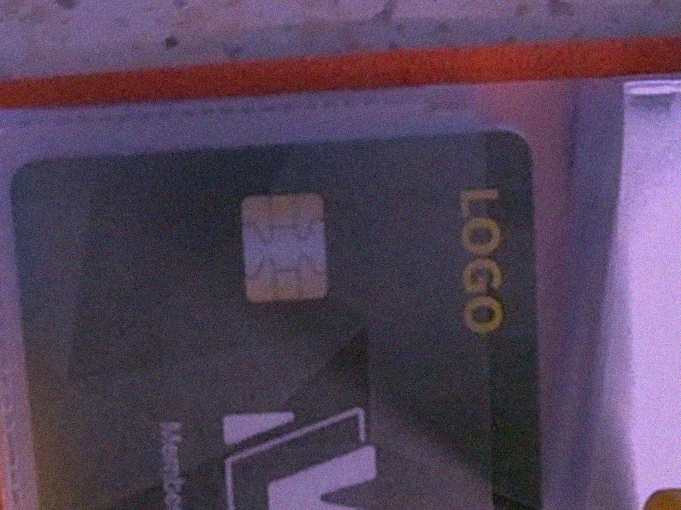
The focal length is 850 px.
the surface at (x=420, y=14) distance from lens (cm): 9.8
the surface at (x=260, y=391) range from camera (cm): 9.1
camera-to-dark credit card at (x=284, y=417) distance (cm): 9.2
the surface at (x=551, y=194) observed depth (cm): 9.4
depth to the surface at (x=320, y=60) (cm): 9.7
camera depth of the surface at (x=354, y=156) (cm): 9.0
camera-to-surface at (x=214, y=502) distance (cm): 9.2
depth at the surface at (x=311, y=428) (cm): 9.2
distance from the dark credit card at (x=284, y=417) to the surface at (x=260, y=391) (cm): 0.4
